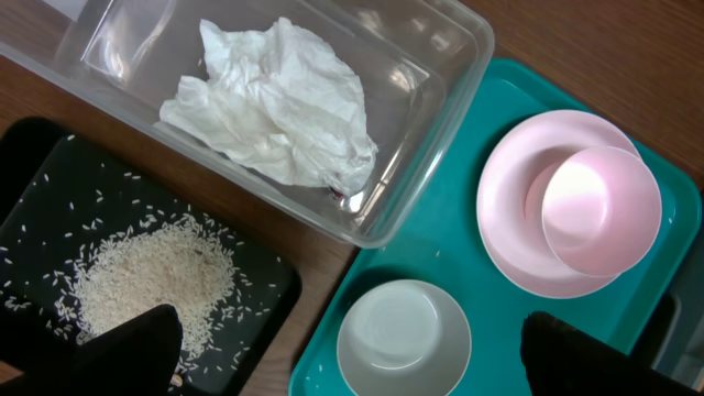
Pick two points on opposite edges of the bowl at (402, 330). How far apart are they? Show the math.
Physical size ≈ 12.3 cm
Edges: (338, 337), (471, 337)
Apparent size = 471 − 338 = 133 px
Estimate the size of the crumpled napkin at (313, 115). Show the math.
Physical size ≈ 16.7 cm
Edges: (208, 65), (378, 146)
Apparent size = √((378 − 208)² + (146 − 65)²) = 188 px
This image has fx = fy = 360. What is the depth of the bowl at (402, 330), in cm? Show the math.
Distance = focal length × physical size / apparent size = 360 × 12.3 / 133 = 33.3 cm
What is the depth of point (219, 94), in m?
0.305
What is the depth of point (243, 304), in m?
0.342
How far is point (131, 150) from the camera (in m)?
0.329
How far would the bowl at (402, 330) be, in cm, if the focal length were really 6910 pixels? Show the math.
Distance = focal length × physical size / apparent size = 6910 × 12.3 / 133 = 639.0 cm
